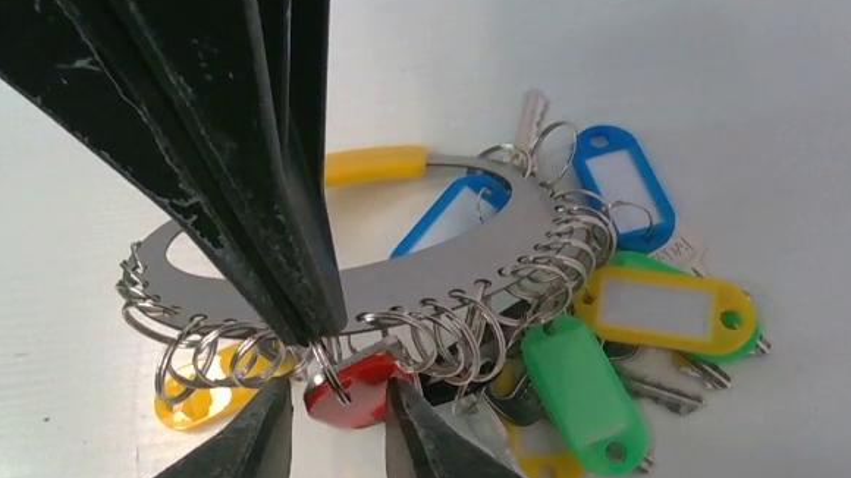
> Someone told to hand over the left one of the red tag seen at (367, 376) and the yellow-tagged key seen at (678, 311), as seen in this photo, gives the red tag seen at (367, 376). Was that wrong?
no
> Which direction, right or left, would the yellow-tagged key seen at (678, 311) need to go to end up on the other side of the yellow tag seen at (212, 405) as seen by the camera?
left
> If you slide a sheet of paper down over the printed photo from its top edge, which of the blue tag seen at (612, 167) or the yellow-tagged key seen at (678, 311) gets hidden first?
the blue tag
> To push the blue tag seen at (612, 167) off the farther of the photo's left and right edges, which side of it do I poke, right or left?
right
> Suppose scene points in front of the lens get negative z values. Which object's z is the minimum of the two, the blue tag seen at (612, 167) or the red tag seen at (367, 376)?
the blue tag
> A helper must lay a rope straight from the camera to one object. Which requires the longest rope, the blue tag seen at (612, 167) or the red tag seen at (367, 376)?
the blue tag
